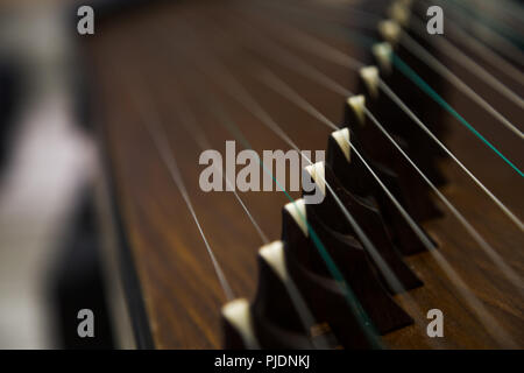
Say the depth of the string @ column 447, row 269. (in inches)
It's 15.3 inches away.
